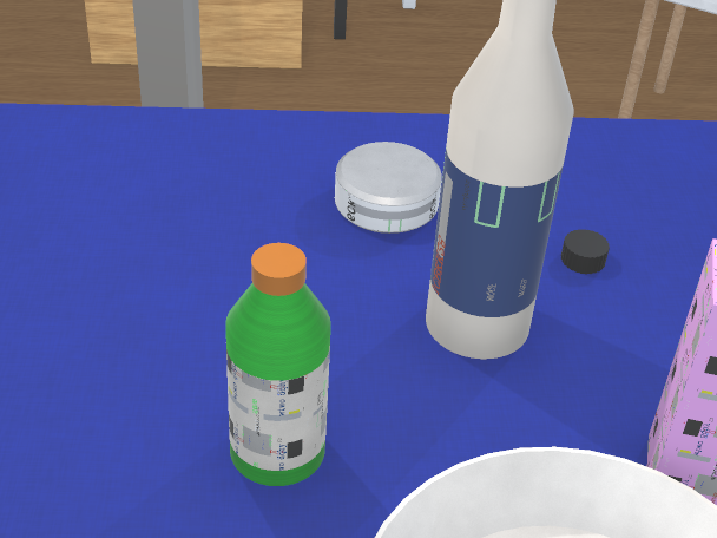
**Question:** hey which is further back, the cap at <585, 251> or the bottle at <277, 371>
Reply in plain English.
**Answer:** The more distant is the cap.

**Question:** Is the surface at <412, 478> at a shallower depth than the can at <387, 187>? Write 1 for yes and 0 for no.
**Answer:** 1

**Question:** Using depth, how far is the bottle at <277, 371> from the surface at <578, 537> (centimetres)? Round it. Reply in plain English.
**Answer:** I'd say 21 centimeters.

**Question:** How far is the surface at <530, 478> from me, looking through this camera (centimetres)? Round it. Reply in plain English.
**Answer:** Somewhere near 68 centimeters.

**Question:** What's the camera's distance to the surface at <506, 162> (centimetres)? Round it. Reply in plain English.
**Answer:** About 68 centimeters.

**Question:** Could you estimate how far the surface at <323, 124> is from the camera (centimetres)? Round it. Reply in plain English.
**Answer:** It's about 101 centimeters away.

